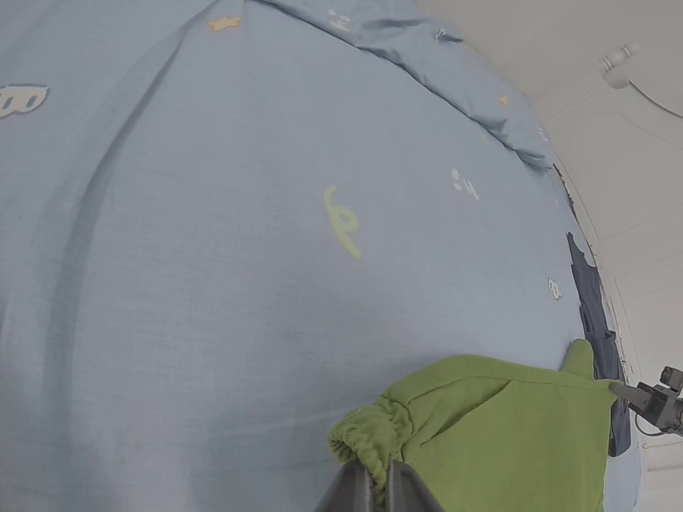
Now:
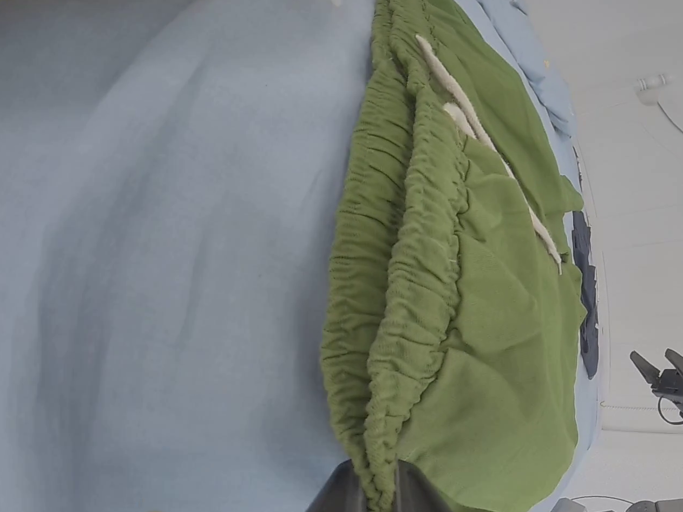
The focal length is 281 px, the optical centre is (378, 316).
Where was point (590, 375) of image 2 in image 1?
[620, 454]
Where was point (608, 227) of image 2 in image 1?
[614, 249]
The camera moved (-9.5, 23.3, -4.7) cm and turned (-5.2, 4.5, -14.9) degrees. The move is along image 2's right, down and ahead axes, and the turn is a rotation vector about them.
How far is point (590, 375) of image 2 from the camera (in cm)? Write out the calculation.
Same point in image 1: (620, 454)
Lens distortion: too large to triangulate
Depth ~ 56.9 cm
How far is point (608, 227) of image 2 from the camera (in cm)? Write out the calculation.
Same point in image 1: (614, 249)
Lens distortion: too large to triangulate
Depth ~ 81.6 cm
